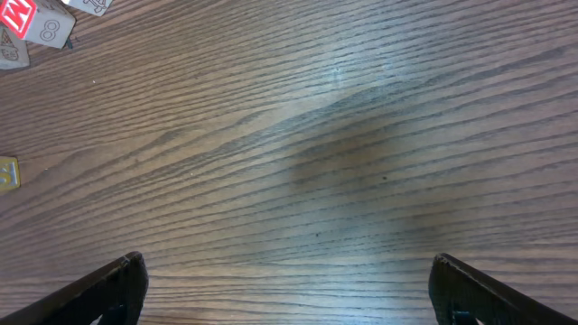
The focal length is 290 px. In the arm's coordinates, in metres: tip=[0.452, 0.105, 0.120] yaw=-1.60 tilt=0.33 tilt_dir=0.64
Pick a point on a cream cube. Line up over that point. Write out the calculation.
Cream cube: at (14, 53)
Where the gripper would land: (322, 180)
Gap right in the image ≈ -0.273 m
Gap up in the image ≈ 0.100 m
Image right, in the arm's axes = (cos(yaw), sin(yaw)) = (cos(-1.60), sin(-1.60)) = (-0.029, -1.000)
Image up, in the arm's axes = (-sin(yaw), cos(yaw)) = (1.000, -0.029)
Move = gap right · image right + gap up · image up = -0.273 · (-0.029, -1.000) + 0.100 · (1.000, -0.029) = (0.108, 0.270) m
Target = tip + move = (0.452, 0.105) + (0.108, 0.270) = (0.560, 0.375) m
Distance to move = √(0.108² + 0.270²) = 0.291 m
Already lined up (within 0.02 m)? 0.291 ≥ 0.02, so no
